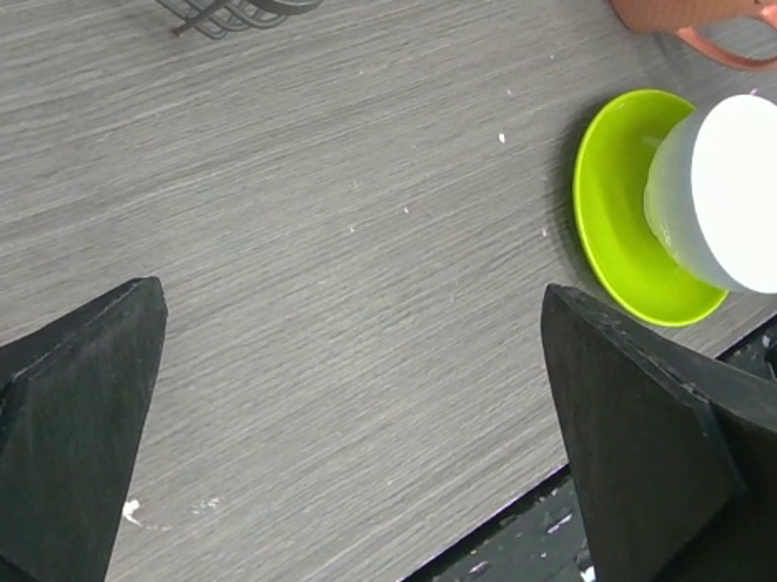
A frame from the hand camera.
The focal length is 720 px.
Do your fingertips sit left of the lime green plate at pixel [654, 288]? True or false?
true
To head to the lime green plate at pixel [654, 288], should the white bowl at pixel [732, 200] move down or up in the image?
down
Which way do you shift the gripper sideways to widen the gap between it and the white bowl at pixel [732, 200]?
left
